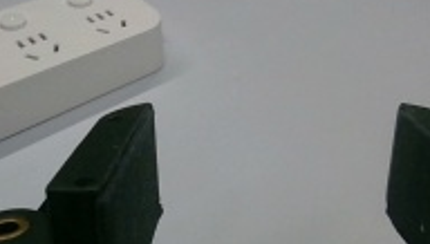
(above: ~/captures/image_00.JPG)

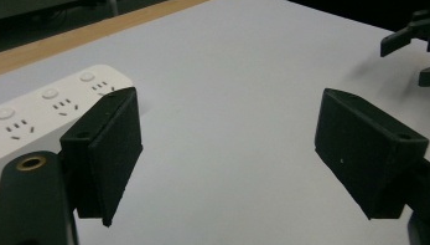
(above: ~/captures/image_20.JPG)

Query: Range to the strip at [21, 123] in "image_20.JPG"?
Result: 233 mm.
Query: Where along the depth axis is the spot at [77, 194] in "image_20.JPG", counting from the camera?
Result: 76 mm.
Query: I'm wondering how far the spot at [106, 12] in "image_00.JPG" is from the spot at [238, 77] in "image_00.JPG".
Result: 88 mm.
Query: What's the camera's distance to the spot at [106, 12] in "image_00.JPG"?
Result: 296 mm.
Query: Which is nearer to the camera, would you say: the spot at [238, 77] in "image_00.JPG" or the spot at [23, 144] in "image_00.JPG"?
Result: The spot at [23, 144] in "image_00.JPG".
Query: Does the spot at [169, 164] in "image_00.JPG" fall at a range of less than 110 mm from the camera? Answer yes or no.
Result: No.
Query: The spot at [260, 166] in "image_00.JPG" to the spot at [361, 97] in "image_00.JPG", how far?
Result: 91 mm.
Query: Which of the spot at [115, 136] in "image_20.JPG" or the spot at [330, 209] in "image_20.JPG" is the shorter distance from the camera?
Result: The spot at [115, 136] in "image_20.JPG".
